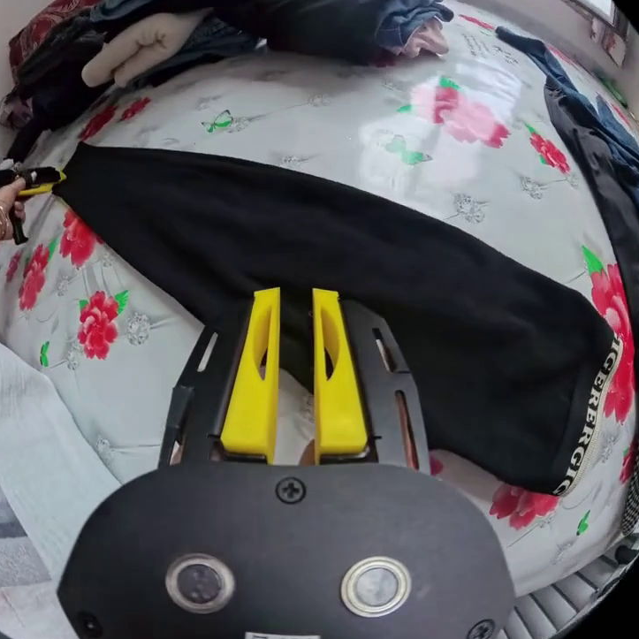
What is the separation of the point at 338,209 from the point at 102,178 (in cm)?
42.8

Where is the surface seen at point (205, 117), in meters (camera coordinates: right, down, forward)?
(-0.182, -0.341, 0.301)

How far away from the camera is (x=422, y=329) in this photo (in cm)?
21.8

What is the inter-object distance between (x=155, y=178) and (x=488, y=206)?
0.449 m

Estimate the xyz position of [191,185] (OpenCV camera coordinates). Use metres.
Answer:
(-0.163, -0.174, 0.262)

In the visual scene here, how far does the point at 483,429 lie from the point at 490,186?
27.9cm

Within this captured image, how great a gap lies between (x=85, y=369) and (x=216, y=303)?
0.737 ft

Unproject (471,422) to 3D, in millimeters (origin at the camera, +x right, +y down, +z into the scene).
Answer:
(146, 98, 204)

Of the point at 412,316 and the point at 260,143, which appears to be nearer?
the point at 412,316

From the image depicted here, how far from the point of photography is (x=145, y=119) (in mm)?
325

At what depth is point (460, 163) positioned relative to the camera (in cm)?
25.7

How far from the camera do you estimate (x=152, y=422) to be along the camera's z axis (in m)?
0.217

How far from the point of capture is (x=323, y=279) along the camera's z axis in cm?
22.7

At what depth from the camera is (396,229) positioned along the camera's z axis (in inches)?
9.20

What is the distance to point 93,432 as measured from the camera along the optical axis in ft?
0.703

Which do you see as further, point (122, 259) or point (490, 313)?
point (122, 259)

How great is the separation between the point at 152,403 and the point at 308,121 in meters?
0.413

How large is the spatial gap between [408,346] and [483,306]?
0.086 m

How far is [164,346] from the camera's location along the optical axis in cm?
23.3

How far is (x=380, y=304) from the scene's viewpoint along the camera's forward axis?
222 millimetres
